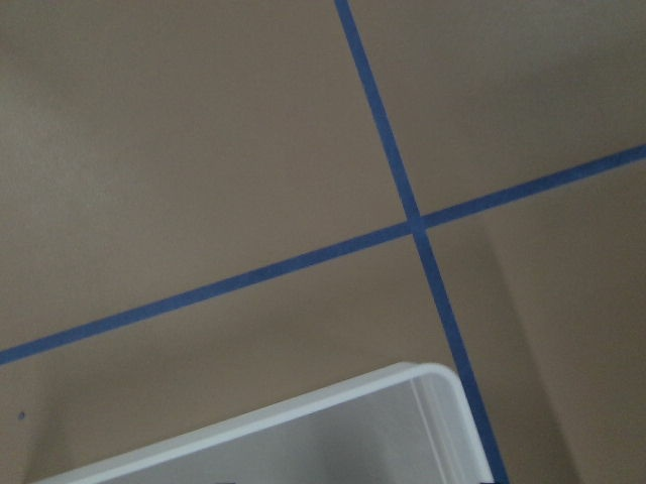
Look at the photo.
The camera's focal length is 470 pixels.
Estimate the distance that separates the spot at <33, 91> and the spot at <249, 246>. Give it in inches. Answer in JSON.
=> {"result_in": 8.6}
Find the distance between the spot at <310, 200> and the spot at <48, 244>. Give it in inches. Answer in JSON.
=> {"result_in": 8.0}
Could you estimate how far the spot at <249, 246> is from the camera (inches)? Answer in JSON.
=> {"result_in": 13.6}
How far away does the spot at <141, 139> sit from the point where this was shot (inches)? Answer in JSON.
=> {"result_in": 14.3}
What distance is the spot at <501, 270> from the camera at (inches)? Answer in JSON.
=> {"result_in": 13.1}
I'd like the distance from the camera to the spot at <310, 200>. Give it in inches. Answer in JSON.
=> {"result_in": 13.7}
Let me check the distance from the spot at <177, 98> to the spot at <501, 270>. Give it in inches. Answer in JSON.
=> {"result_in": 10.8}
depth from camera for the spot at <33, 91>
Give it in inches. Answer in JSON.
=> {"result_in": 14.8}
